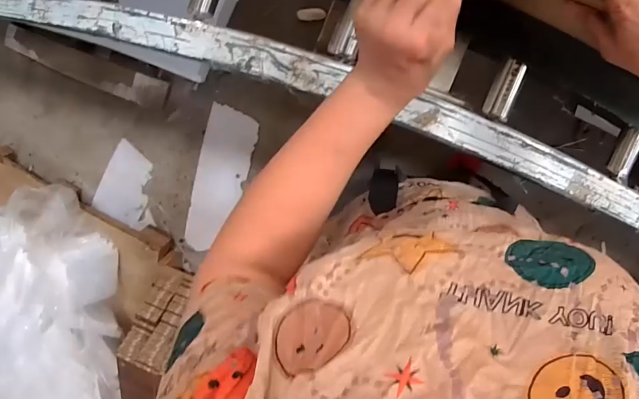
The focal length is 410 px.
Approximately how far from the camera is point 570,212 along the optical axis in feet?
4.106

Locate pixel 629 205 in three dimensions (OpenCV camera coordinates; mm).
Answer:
(428, 3, 445)

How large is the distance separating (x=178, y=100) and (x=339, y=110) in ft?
3.762

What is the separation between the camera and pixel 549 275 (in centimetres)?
19.2

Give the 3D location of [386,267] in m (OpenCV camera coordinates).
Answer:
(0.036, 0.037, 0.215)

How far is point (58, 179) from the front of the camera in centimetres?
157.2

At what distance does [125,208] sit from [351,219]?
1.349 meters

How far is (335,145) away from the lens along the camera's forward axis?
32.7cm

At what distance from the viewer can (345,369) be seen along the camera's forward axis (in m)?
0.173

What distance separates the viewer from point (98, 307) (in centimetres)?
142.6

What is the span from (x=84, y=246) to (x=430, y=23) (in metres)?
1.495

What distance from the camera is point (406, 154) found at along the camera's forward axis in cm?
123.8

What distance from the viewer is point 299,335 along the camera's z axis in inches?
8.02

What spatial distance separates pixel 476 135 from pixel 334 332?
13.91 inches

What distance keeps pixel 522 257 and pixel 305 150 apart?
184 millimetres

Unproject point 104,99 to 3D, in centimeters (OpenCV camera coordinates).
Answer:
(-83.8, -38.2, 136.8)

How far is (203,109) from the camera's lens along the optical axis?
1.308 meters
